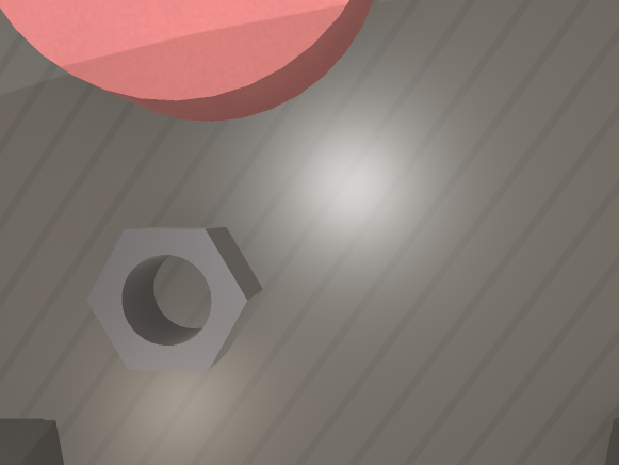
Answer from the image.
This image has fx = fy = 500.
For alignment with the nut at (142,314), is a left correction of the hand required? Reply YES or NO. YES
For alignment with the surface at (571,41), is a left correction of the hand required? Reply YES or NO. NO
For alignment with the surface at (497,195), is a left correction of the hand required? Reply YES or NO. NO
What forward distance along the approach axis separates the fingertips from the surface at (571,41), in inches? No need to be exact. about 1 in
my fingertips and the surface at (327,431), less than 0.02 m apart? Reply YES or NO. YES
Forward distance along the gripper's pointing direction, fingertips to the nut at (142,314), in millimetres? about 8 mm
